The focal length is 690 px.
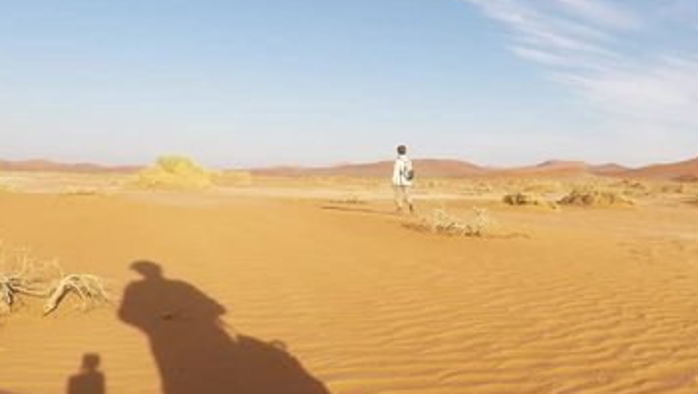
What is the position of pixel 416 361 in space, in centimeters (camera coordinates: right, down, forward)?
(50, 121, 505)

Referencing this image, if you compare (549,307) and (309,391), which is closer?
(309,391)

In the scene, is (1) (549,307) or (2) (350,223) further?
(2) (350,223)

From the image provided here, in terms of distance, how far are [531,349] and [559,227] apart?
10.7 meters

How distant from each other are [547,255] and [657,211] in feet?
41.7

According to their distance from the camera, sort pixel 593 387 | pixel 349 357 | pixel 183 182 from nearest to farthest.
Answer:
pixel 593 387 < pixel 349 357 < pixel 183 182

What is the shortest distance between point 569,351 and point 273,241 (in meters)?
6.91

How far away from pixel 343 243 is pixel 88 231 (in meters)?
4.07

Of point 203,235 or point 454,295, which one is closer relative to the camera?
point 454,295

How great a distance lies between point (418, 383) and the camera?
14.9 ft

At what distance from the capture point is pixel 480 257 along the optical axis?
9956 mm

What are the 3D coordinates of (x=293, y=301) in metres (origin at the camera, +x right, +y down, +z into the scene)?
(-0.54, 1.06, 7.12)

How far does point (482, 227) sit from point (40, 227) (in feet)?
24.3

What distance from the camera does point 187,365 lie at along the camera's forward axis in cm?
502

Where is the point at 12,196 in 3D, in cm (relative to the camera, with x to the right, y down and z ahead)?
(-839, 1, 1914)

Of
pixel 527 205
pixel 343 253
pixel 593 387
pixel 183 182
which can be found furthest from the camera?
pixel 183 182

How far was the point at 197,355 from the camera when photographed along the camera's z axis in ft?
17.3

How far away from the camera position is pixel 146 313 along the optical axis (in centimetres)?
657

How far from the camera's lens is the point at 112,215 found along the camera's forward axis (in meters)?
14.3

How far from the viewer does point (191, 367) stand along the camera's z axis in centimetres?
498

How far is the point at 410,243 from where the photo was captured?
1151 cm

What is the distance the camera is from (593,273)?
856 cm

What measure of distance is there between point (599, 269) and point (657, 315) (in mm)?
2652
